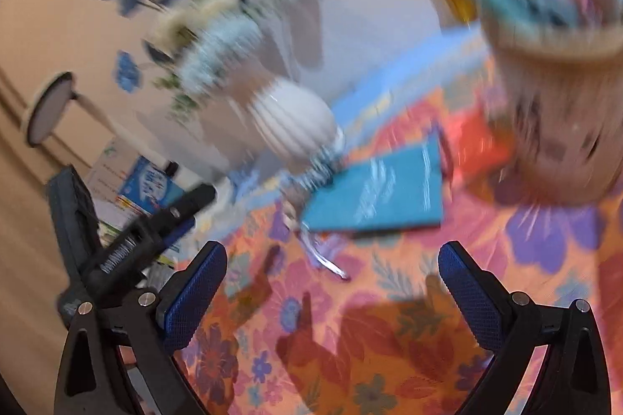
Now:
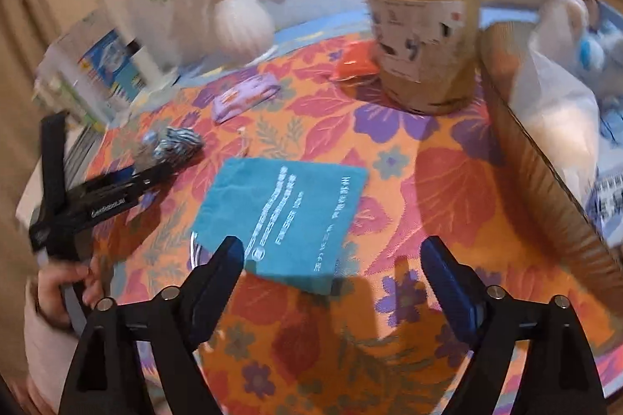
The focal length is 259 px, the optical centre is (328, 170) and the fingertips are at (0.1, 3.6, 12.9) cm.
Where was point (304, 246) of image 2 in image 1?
out of view
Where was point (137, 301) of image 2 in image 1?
out of view
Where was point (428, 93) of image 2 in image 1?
[595, 187]
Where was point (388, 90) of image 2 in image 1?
[539, 186]
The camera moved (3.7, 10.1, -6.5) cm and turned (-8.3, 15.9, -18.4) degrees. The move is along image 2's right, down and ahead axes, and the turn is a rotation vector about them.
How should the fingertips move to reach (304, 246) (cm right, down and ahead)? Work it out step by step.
In image 1: out of view, so can't triangulate
Depth ≈ 16.8 cm
Right of the camera ≈ -1.6 cm
Down from the camera ≈ 5.1 cm
Offset = (right, down, depth) - fingertips = (-1.6, 5.1, 16.8) - (0.1, 3.6, 12.9) = (-1.7, 1.5, 3.9) cm
Is that point where the fingertips would close? no
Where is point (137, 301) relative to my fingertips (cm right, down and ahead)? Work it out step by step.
In image 1: out of view, so can't triangulate
Depth ≈ 17.3 cm
Right of the camera ≈ -18.4 cm
Down from the camera ≈ 12.6 cm
Offset = (right, down, depth) - fingertips = (-18.4, 12.6, 17.3) - (0.1, 3.6, 12.9) = (-18.5, 9.0, 4.4) cm
Is that point where the fingertips would close? no
